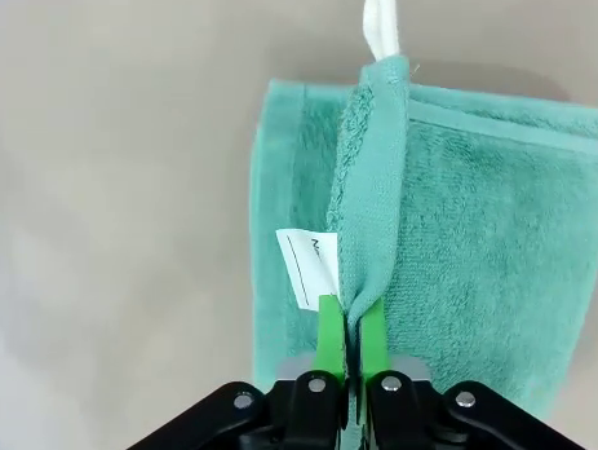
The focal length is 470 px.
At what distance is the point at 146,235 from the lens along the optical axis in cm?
25.0

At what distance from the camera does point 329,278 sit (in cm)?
14.2

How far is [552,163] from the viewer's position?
0.566 ft

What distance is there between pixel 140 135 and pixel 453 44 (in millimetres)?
162

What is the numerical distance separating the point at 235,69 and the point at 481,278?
147mm

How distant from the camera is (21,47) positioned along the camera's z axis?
224mm

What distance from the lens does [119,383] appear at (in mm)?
290

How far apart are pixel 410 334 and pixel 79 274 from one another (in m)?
0.20

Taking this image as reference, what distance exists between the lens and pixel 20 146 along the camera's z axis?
0.800ft

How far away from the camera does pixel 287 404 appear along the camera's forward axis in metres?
0.10

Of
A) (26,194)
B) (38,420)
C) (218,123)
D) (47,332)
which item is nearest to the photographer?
(218,123)

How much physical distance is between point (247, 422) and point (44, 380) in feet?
0.94

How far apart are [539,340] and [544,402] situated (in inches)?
1.61

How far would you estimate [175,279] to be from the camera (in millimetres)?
256

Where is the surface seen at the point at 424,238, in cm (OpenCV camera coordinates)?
(4.9, 0.6, 17.8)

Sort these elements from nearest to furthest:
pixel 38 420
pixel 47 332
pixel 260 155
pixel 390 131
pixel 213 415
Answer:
pixel 213 415 < pixel 390 131 < pixel 260 155 < pixel 47 332 < pixel 38 420

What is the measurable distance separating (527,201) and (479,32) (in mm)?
82

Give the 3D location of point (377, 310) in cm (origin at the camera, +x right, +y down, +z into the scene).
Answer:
(2.3, 2.5, 13.5)

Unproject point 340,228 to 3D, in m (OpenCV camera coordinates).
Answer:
(0.012, 0.001, 0.136)

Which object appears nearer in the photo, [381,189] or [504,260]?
[381,189]

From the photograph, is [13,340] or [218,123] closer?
[218,123]

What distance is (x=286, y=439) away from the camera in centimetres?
8.9

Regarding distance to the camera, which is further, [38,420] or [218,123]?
[38,420]
